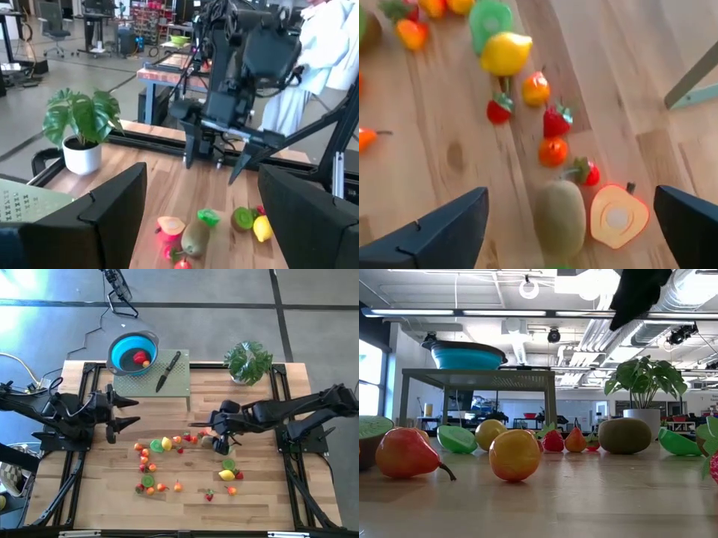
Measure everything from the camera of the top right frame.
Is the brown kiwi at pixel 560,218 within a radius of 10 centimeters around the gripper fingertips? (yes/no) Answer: no
